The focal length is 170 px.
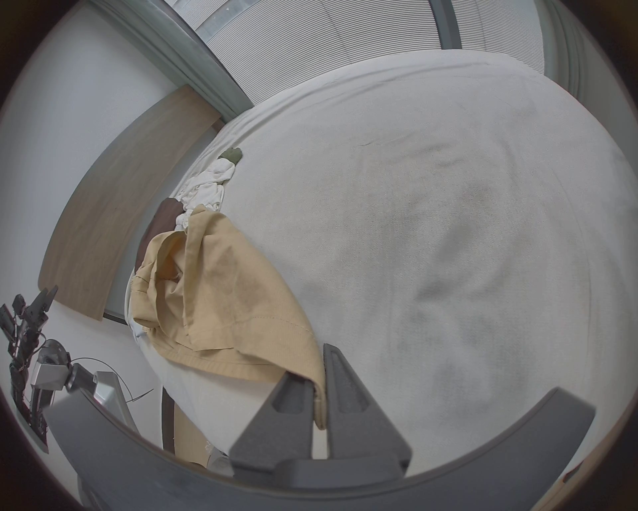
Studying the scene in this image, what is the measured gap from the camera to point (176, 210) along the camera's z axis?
0.41 meters

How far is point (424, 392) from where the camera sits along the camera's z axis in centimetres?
8.9

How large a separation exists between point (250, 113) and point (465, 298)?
124.0cm

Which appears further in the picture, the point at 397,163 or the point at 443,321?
the point at 397,163

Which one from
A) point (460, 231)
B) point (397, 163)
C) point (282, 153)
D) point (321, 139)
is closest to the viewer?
point (460, 231)

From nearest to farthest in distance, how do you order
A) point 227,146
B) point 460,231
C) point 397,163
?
point 460,231, point 397,163, point 227,146

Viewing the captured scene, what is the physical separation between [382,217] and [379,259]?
0.05 metres

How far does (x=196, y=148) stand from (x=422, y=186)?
4.482 feet

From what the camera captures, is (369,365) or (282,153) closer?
(369,365)

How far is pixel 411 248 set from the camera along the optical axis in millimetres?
140

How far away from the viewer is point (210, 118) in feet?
2.96

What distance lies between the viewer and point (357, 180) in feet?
0.66

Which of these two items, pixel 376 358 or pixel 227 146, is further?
pixel 227 146

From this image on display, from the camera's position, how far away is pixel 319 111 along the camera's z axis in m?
0.35

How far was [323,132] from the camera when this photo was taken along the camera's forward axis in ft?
0.97

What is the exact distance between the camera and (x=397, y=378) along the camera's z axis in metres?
0.10

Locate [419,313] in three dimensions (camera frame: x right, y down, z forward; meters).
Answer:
(0.076, 0.043, 0.115)

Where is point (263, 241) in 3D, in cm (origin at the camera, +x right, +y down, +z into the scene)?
(-7.7, -2.0, 23.2)

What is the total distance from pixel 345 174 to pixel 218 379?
310mm

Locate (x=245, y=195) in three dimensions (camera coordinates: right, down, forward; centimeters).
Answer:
(-14.8, -12.3, 32.1)

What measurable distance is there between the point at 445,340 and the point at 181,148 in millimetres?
1350

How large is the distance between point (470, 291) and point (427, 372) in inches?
2.65

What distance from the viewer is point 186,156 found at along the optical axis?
2.756ft
